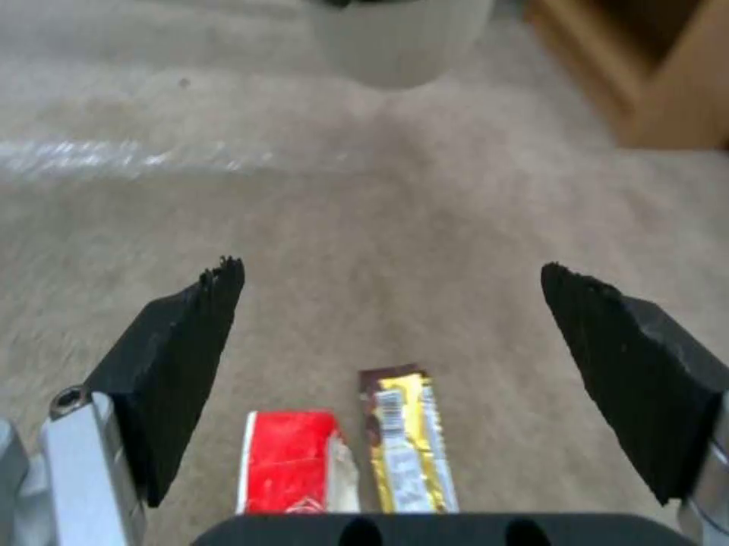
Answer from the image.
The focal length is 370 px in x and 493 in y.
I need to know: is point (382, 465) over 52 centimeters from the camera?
No.
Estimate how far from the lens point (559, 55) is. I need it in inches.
Roughly 33.8 inches.
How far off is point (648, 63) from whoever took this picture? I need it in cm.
That's 76.1 centimeters.
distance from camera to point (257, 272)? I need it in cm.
I'd say 40.5 centimeters.
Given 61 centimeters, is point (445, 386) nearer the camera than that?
Yes.
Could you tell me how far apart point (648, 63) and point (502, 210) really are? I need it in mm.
About 502 millimeters.
